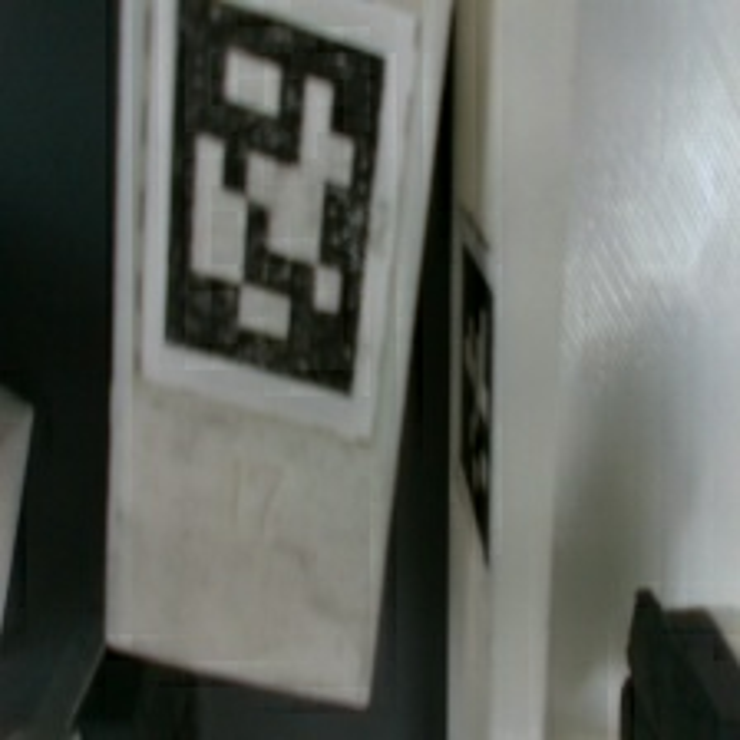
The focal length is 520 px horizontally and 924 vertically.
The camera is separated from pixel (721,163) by 8.3 centimetres.
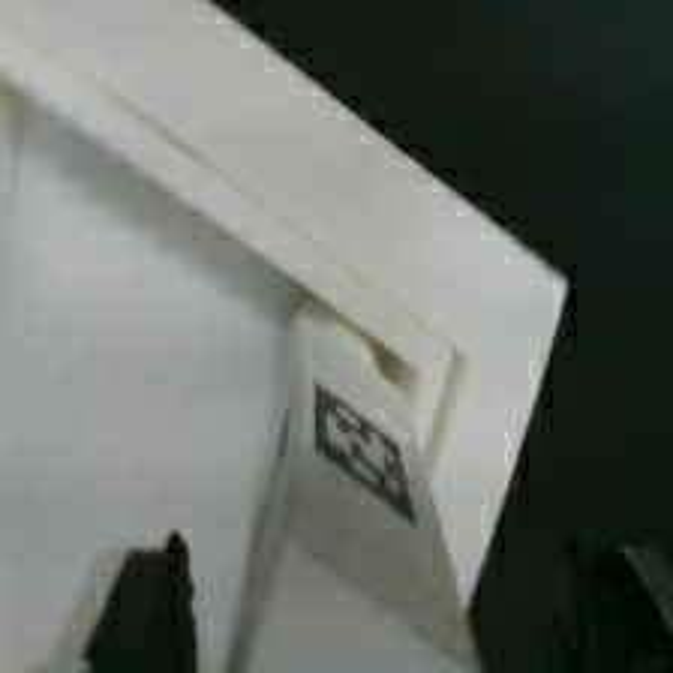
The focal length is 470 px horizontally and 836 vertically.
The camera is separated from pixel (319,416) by 9.2 centimetres.
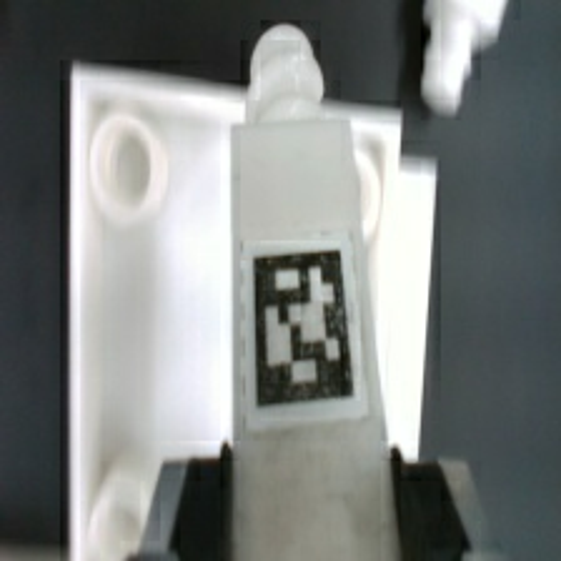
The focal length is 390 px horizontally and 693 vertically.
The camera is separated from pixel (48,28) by 21.4 centimetres.
